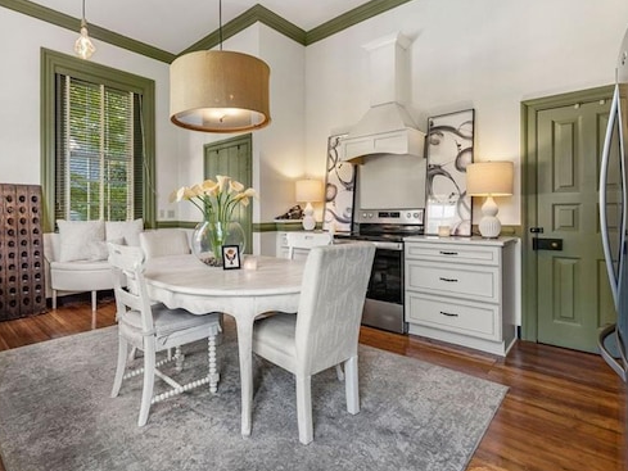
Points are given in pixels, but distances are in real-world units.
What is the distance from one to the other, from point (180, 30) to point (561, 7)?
3.97 meters

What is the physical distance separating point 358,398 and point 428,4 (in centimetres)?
374

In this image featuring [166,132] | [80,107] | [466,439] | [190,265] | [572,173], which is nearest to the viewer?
[466,439]

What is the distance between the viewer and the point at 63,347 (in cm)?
280

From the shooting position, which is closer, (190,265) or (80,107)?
(190,265)

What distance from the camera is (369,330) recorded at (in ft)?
11.7

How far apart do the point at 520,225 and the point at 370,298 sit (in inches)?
56.1

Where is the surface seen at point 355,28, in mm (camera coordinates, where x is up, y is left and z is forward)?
(2399, -454, 4327)

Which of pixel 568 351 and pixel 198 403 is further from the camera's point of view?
pixel 568 351

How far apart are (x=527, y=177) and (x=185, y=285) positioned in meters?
2.93

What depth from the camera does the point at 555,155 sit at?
318 cm

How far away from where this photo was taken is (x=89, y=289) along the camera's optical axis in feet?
12.6

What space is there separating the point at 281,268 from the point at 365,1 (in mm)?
3412

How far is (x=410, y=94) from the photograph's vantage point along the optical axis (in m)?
3.96

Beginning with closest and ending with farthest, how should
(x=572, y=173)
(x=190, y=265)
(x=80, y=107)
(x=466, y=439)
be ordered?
(x=466, y=439) < (x=190, y=265) < (x=572, y=173) < (x=80, y=107)

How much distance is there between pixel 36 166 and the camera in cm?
385

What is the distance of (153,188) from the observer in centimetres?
496

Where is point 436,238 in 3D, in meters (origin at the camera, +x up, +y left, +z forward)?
(-0.02, -1.03, 3.32)

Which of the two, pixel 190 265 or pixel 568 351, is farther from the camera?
pixel 568 351

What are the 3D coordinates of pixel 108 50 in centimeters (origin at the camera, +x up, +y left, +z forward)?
(235, 261, 441)

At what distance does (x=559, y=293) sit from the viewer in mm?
3210

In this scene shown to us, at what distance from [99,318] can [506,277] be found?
3799 millimetres

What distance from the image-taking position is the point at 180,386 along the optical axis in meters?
1.95
